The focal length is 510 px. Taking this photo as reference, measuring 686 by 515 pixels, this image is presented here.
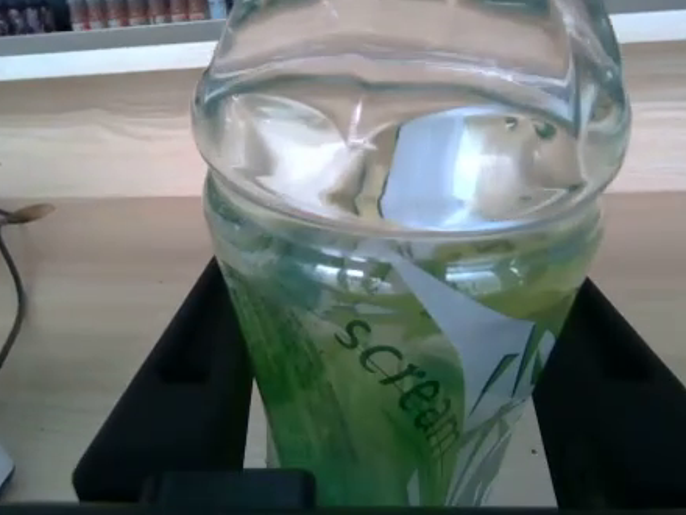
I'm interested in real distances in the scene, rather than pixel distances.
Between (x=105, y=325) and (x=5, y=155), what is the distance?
1.096 ft

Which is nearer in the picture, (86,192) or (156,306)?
(156,306)

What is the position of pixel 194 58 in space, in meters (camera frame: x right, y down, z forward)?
(-0.109, -0.146, 0.374)

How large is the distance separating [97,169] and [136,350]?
0.968 ft

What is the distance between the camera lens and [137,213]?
21.54 inches

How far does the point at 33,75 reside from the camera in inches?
15.89

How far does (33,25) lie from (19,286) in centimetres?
174.9

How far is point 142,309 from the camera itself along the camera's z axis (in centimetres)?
40.1

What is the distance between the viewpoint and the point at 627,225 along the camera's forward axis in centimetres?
42.5

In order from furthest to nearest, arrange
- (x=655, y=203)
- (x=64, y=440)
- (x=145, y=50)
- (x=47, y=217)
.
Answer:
(x=47, y=217), (x=655, y=203), (x=145, y=50), (x=64, y=440)

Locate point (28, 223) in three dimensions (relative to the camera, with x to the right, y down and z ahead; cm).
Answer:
(-34.0, -3.7, 55.6)

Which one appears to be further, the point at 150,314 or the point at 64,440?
the point at 150,314

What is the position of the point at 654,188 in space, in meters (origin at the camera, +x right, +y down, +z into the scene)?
(0.282, -0.063, 0.457)

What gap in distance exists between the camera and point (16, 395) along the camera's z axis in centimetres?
33.7

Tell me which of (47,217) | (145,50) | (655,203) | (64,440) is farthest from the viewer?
(47,217)

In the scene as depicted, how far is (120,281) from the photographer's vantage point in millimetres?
439

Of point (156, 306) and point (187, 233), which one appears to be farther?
point (187, 233)

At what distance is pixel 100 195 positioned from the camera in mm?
590

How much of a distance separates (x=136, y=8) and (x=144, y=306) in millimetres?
1695

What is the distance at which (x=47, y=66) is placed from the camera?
0.397m

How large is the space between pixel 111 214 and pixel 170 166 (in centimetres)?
8.2

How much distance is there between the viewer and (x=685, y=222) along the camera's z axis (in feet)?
1.381

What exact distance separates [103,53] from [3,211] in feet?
0.988
